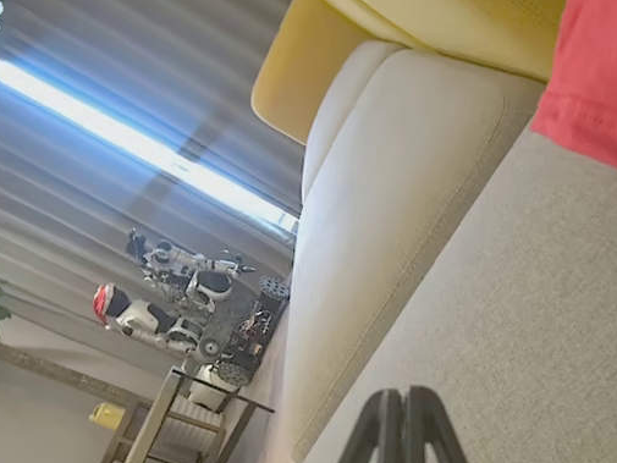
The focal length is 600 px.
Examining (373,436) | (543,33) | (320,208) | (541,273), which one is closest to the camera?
(373,436)

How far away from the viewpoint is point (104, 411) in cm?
346.0

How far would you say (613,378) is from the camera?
0.679 ft

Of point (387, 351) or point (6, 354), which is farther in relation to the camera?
point (6, 354)

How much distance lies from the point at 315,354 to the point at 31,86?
368.1 cm

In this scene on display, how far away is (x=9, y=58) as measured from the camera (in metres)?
3.922

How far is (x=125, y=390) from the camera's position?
373.9 centimetres

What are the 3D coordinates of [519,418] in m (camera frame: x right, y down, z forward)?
(0.091, 0.080, 0.243)

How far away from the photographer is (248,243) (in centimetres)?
420.5

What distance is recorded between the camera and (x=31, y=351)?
150.61 inches

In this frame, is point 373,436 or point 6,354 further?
point 6,354

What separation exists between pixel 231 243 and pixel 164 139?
742 millimetres

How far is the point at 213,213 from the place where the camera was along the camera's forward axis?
416.4 centimetres

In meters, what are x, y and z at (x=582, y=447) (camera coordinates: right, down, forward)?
(0.102, 0.079, 0.203)

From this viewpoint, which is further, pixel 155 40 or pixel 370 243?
pixel 155 40

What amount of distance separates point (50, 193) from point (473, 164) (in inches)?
153.60

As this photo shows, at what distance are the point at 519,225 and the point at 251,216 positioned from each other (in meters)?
3.863

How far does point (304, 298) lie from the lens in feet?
3.274

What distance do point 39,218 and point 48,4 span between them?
123.8cm

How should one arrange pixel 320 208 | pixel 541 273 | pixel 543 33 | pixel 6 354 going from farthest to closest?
pixel 6 354, pixel 320 208, pixel 543 33, pixel 541 273

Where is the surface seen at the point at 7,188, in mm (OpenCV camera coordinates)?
(-1838, -234, 4127)

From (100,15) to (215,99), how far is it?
0.736 metres

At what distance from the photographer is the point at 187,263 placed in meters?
3.860
